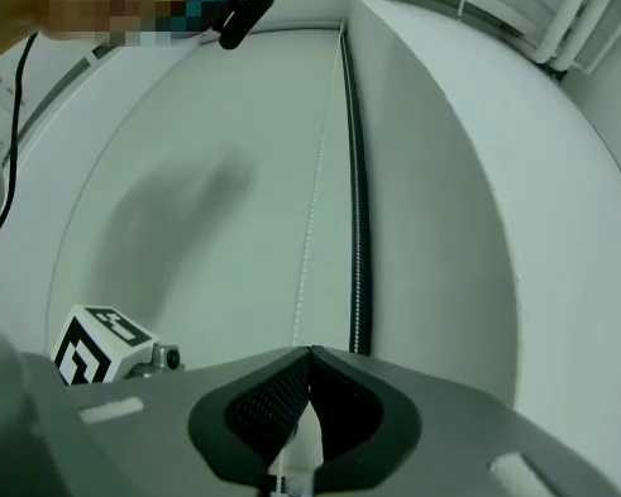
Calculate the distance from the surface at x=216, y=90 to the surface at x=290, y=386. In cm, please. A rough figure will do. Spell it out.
Sixty-eight centimetres.

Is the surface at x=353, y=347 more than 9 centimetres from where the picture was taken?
Yes.

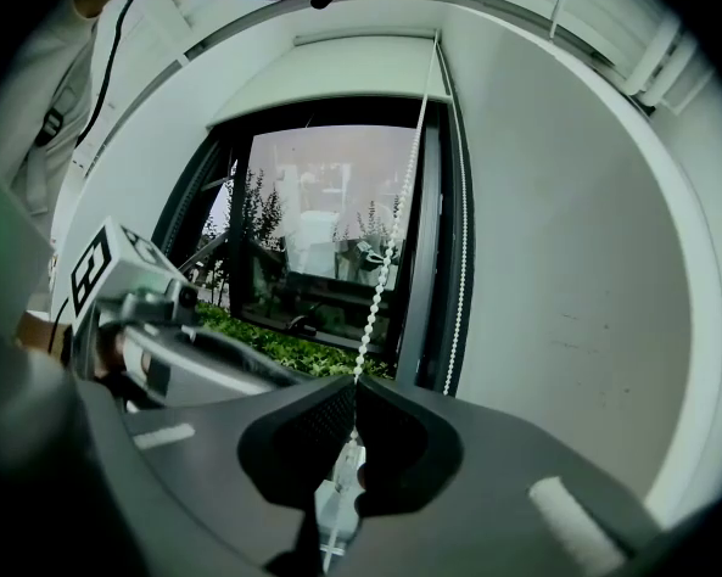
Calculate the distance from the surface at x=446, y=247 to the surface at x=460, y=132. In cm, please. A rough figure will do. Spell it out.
Twenty-six centimetres.

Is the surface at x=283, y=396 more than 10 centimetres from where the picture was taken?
No.

